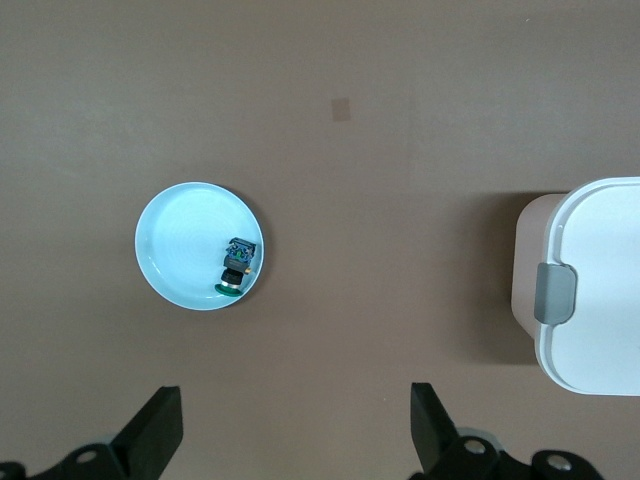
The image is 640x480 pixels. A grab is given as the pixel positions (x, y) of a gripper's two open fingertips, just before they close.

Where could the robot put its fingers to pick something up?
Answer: [[217, 275], [234, 307]]

